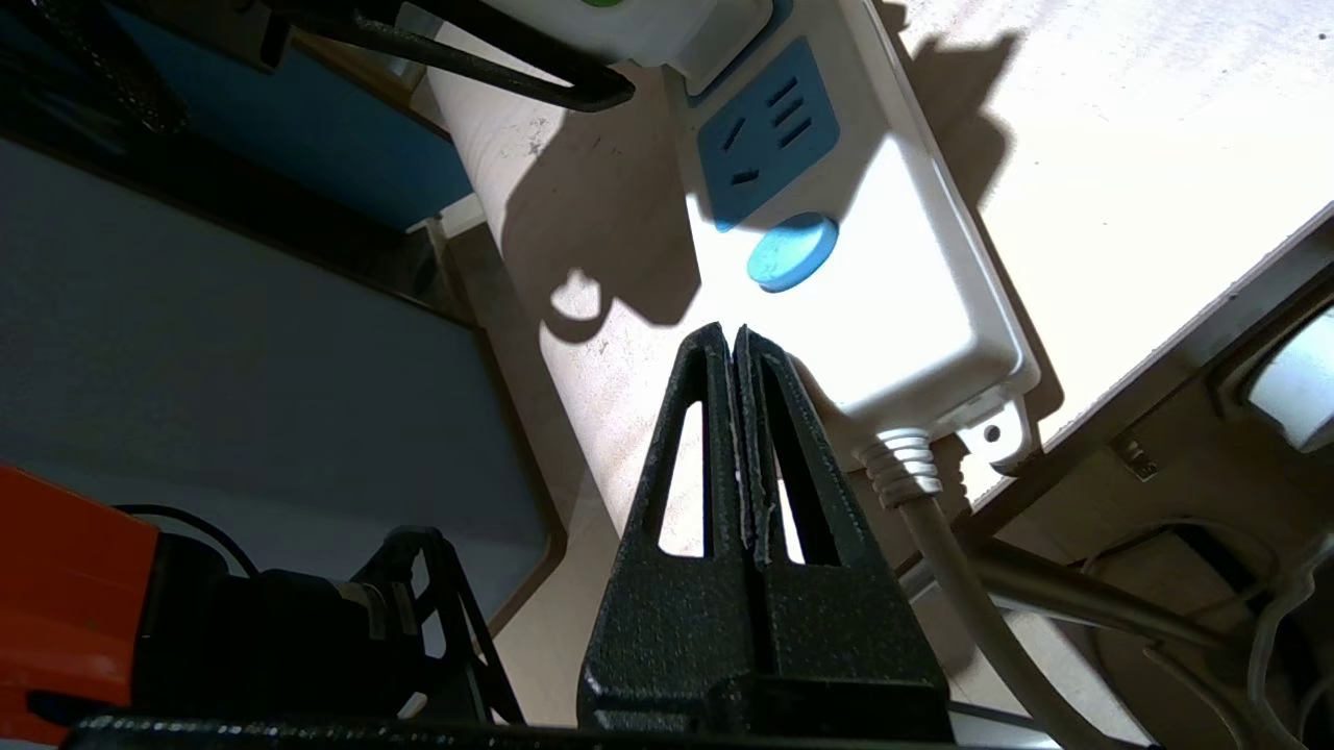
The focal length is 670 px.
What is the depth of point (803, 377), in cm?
12.9
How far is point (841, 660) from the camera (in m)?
0.07
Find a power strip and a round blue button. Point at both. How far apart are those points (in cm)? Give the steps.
Power strip: pixel (845, 264), depth ≈ 12.8 cm
Round blue button: pixel (794, 248), depth ≈ 13.5 cm
Difference in the image plane ≈ 1.0 cm
Depth difference = 13.5 - 12.8 = 0.7 cm
Distance = √(difference in the image plane² + depth difference²) = √(1.0² + 0.7²) = 1.2 cm
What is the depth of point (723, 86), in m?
0.17
